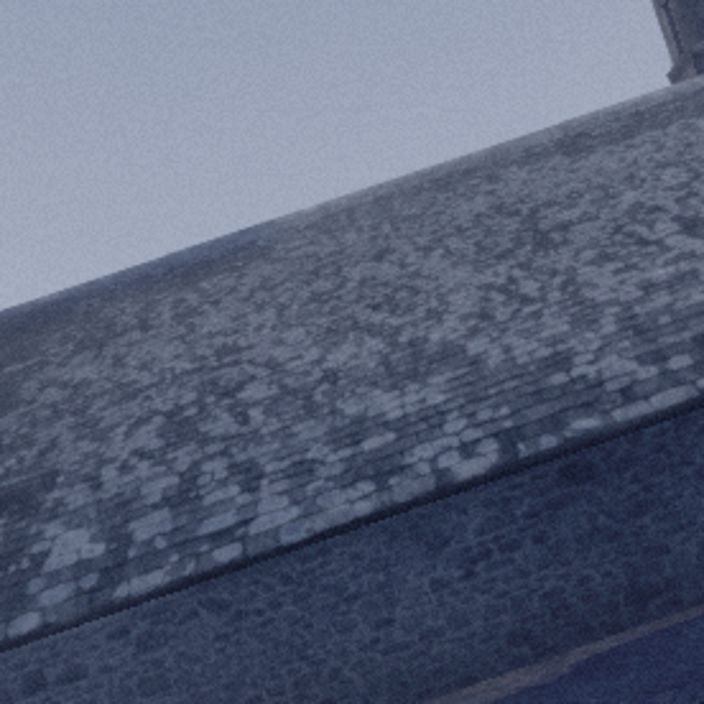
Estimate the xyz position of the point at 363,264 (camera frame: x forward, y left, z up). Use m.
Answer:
(16.50, -0.30, 1.67)

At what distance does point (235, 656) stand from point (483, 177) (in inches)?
445

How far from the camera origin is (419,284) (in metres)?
15.4

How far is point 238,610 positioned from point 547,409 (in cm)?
540

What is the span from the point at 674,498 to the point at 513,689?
3604mm

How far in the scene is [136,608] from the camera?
11851 mm

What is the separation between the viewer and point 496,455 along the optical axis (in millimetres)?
11582

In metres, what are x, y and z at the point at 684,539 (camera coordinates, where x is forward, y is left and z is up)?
(11.27, -4.88, -2.75)

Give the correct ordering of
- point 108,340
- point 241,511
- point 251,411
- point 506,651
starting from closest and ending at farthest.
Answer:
point 506,651, point 241,511, point 251,411, point 108,340

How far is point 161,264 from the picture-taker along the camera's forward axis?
18.8m

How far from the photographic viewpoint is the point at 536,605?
1135cm

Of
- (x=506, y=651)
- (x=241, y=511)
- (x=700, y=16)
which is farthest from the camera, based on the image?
(x=700, y=16)

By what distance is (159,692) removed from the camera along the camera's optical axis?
38.3ft

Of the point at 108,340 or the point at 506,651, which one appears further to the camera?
the point at 108,340

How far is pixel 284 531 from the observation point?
1170 centimetres

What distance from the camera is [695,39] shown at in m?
18.5

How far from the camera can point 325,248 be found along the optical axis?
1741cm

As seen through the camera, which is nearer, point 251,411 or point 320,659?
point 320,659

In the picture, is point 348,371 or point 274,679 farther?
point 348,371

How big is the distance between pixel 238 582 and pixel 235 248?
8.74 meters

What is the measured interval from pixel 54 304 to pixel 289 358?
668 cm

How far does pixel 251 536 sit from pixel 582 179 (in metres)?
10.0

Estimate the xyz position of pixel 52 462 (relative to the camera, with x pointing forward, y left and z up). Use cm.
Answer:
(1447, 506, -197)
